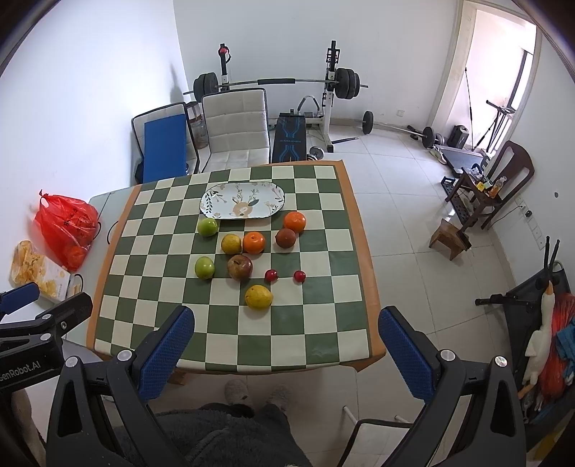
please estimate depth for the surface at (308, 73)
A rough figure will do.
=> around 181 cm
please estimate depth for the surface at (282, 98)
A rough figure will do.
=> around 205 cm
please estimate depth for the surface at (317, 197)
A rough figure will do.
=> around 73 cm
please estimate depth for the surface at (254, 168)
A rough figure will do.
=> around 81 cm
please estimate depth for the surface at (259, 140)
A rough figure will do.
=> around 133 cm
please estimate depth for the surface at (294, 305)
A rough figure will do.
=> around 54 cm
